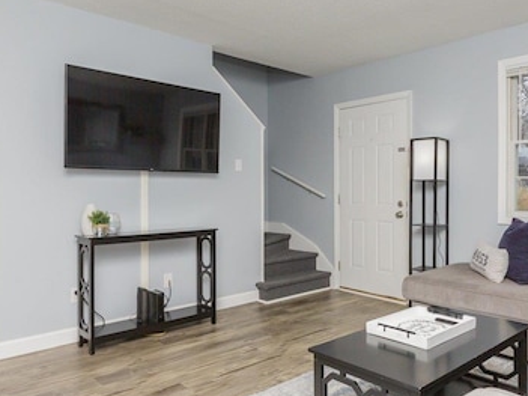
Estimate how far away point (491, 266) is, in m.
3.287
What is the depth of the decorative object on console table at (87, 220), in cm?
334.1
